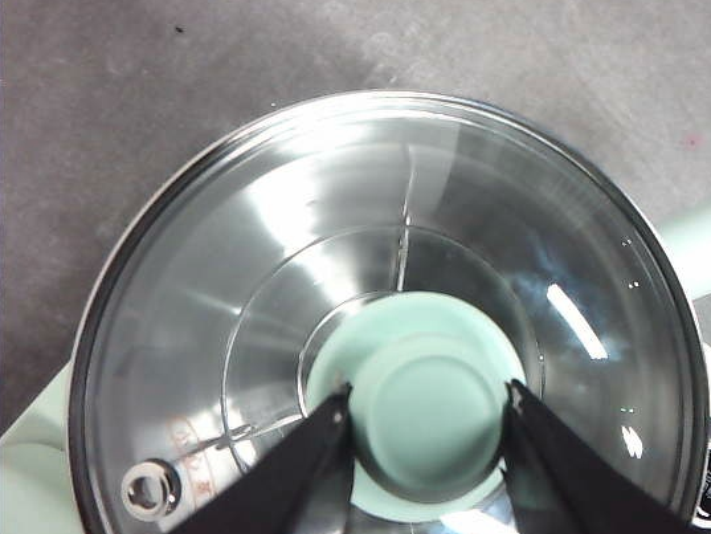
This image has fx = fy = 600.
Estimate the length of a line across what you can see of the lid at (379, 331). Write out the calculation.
Physical span ≈ 15.1 cm
Edges: (80, 331), (697, 331)
Span in the image = 697 - 80 = 617 px
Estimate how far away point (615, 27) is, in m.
0.332
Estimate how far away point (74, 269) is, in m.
0.278
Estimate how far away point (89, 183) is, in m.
0.283
